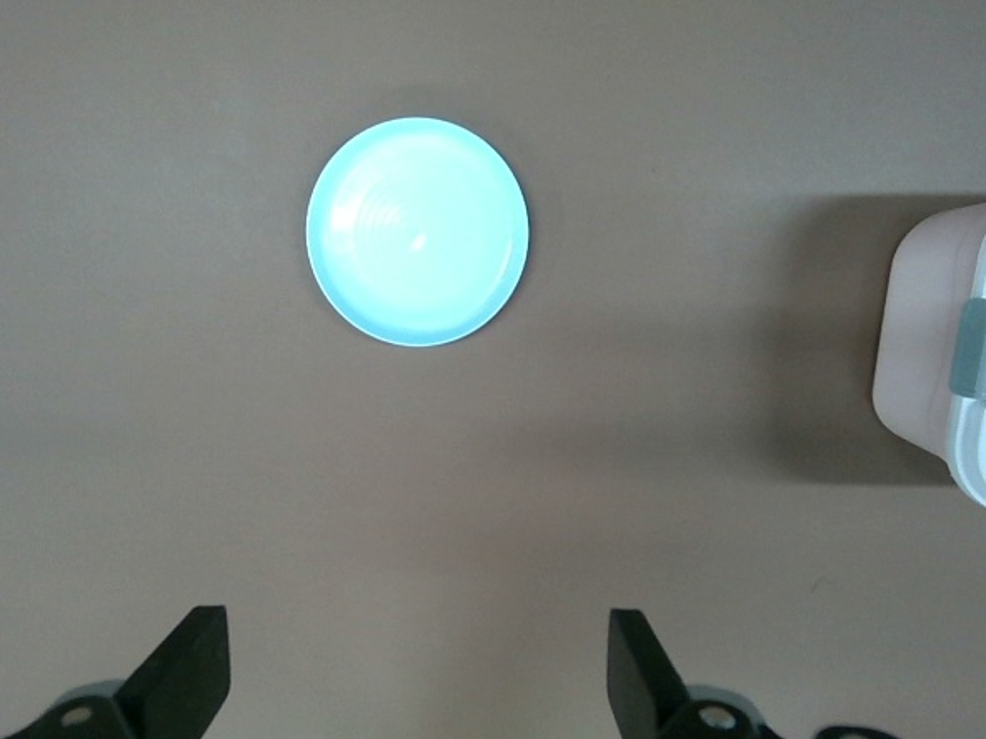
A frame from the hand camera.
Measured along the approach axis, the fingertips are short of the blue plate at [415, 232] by 15.8 inches.
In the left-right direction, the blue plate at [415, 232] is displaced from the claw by 1.1 inches left.
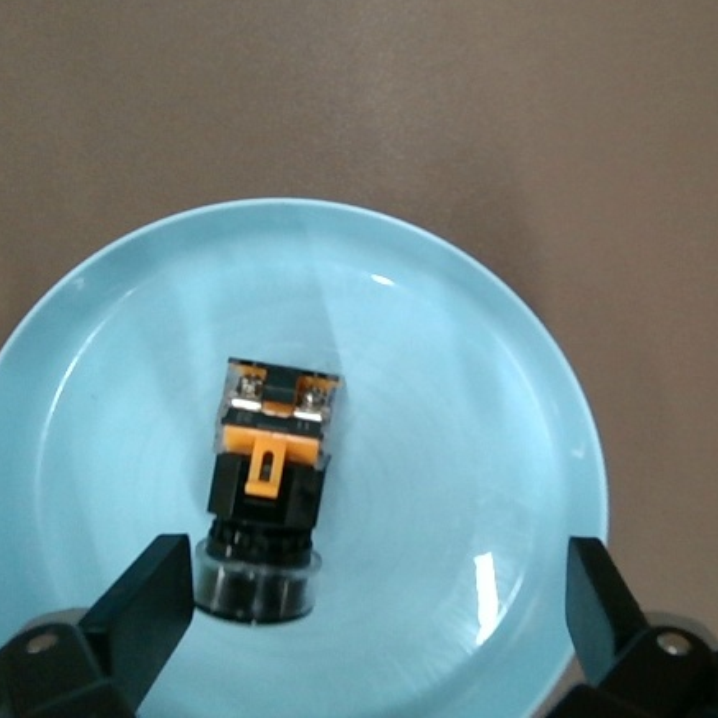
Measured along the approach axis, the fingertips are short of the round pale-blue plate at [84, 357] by 1.1 inches.
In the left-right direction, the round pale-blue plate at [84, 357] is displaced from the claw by 3.5 inches left.
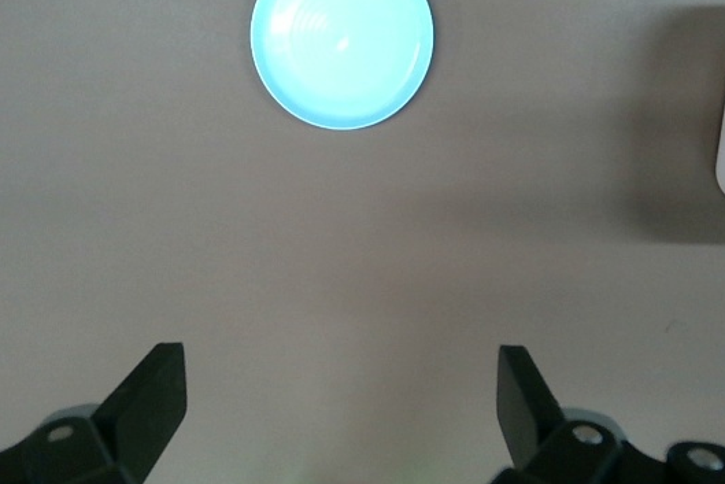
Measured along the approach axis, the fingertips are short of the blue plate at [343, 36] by 15.8 inches.
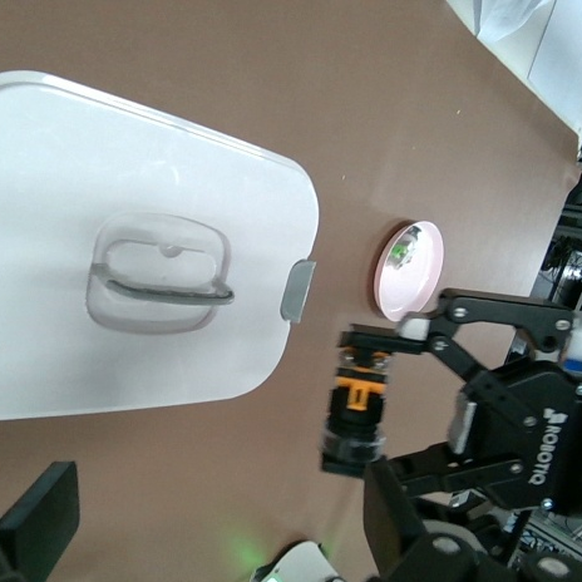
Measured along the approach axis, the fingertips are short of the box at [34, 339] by 7.0 inches.
